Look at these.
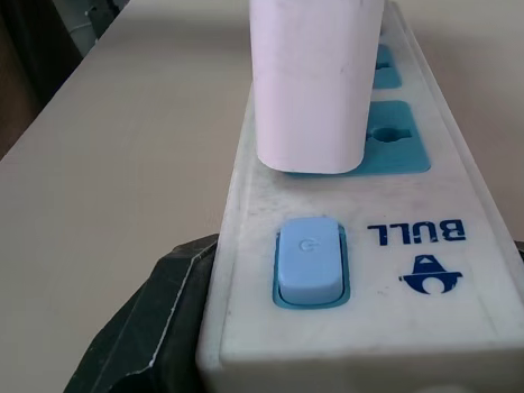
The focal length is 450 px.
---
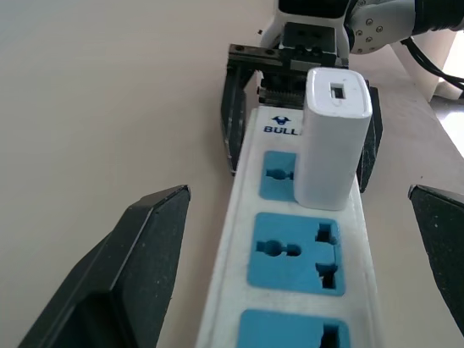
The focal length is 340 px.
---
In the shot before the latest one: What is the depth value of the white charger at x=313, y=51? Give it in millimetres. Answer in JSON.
{"estimate_mm": 75}
